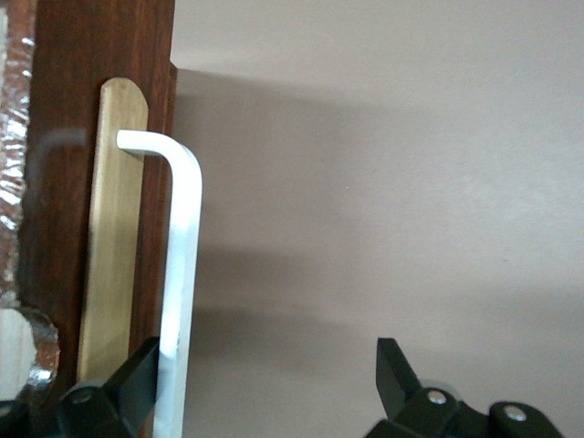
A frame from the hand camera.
In the gripper's camera frame, the direction toward the handle bar @ (182, 274) is up.
Aligning the TCP with the handle bar @ (182, 274) requires a shift to the left.
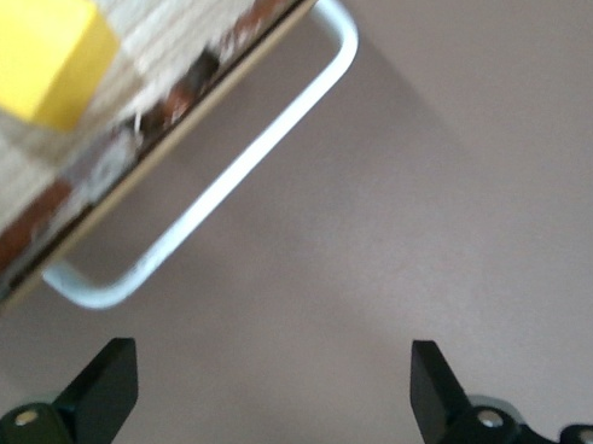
In the gripper's camera frame, the direction toward the yellow block @ (11, 45) is up.
Aligning the TCP with the yellow block @ (11, 45) requires a shift to the left.
